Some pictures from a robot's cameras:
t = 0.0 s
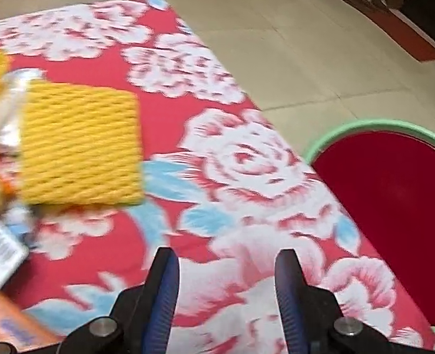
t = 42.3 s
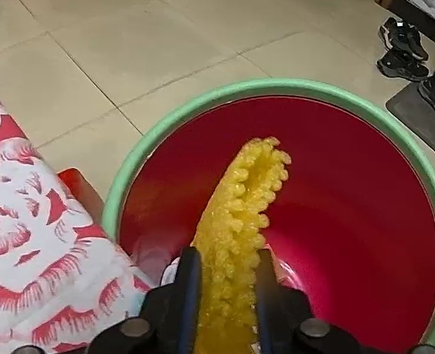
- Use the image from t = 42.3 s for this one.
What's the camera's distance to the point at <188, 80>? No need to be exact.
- ~1.10 m
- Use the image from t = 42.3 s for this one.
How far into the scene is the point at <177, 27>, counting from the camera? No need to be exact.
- ~1.27 m
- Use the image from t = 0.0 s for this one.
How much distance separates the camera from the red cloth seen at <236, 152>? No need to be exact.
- ~0.26 m
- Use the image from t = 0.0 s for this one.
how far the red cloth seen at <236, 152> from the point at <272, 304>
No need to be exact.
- ~0.11 m
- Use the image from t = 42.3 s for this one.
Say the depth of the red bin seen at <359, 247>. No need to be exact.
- ~0.34 m
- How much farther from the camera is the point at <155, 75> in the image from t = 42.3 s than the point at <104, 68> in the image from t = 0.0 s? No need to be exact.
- 0.79 m
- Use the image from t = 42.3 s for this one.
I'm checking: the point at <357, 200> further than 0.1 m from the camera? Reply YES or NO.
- YES
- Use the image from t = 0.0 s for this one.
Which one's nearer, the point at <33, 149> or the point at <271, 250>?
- the point at <33, 149>
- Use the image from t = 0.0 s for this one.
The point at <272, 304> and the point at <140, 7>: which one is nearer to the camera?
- the point at <272, 304>
